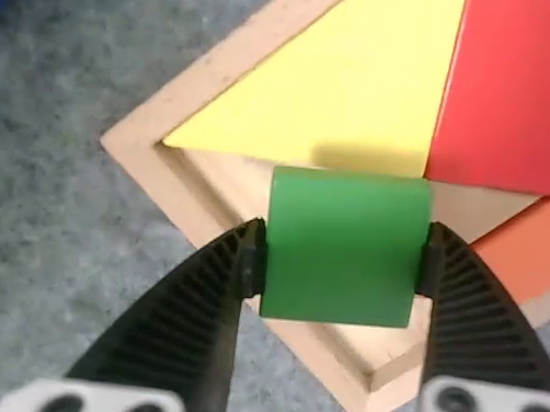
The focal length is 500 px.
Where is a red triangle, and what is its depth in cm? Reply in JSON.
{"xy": [528, 124], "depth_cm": 14.0}
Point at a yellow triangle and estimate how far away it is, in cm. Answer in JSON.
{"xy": [347, 96], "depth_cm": 13.7}
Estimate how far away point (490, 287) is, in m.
0.10
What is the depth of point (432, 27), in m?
0.13
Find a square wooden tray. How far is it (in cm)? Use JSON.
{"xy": [206, 191], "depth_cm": 14.7}
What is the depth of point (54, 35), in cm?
13.7
